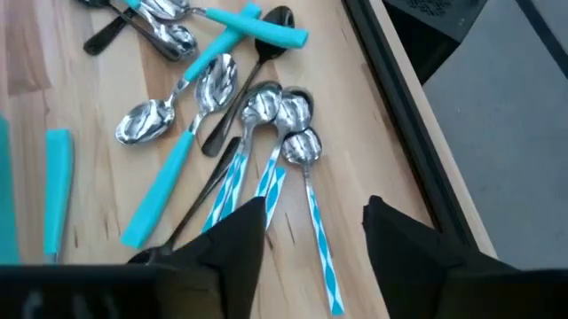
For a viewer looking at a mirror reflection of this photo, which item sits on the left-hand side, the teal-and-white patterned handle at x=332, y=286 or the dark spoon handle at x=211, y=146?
The teal-and-white patterned handle.

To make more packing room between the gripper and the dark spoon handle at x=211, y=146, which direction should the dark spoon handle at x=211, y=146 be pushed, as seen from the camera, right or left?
Left.

